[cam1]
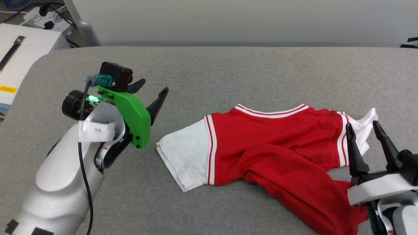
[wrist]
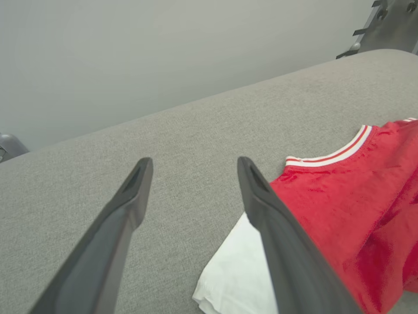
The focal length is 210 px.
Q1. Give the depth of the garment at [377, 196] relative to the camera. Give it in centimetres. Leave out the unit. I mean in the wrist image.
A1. 25.1

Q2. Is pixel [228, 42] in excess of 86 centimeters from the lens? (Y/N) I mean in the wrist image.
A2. N

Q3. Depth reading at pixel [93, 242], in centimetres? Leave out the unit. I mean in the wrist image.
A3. 5.9

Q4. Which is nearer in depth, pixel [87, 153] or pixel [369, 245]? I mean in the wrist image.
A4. pixel [369, 245]

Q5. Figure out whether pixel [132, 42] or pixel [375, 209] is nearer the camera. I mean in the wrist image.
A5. pixel [375, 209]

